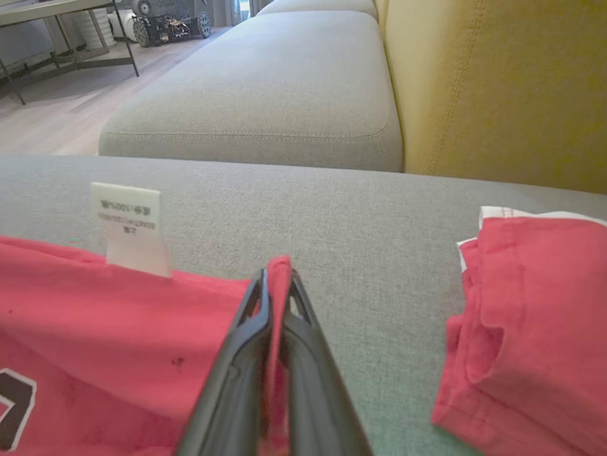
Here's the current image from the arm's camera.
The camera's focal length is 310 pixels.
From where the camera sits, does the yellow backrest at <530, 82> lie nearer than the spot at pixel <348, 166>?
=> yes
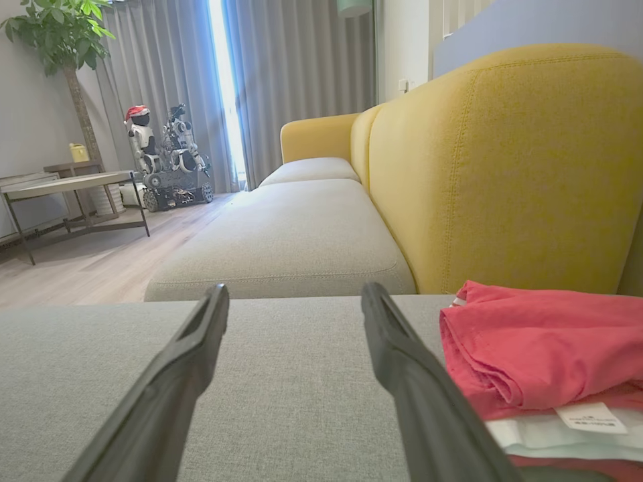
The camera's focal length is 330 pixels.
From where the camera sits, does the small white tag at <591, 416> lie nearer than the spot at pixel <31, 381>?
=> yes
